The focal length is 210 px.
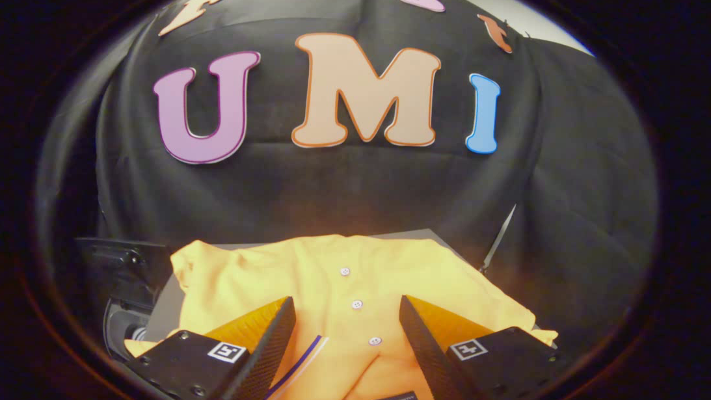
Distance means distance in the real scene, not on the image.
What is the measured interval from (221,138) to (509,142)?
827 millimetres

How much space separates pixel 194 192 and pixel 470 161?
2.465 ft

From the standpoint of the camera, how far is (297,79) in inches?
13.88

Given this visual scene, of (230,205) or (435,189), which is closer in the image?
(230,205)

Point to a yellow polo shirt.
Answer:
[321, 277]

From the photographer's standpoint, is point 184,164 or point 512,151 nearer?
point 184,164

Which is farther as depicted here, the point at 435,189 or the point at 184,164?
the point at 435,189

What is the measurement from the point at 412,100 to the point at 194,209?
0.61 meters

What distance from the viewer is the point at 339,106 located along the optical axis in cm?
39.6

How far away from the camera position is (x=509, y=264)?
2.652 feet

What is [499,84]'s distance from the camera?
457 mm

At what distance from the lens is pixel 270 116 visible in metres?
0.38

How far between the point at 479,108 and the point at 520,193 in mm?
493

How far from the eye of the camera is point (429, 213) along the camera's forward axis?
0.60 meters

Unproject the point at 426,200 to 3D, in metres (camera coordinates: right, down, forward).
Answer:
(0.198, -0.002, 0.574)

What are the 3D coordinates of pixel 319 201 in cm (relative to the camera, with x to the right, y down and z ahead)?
(-8.4, 0.3, 49.6)

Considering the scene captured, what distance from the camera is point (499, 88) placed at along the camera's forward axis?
18.20 inches

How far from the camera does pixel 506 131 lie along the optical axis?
1.765ft

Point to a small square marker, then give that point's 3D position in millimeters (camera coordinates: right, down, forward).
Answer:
(226,351), at (-54, 70, 53)

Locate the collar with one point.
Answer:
(347,388)
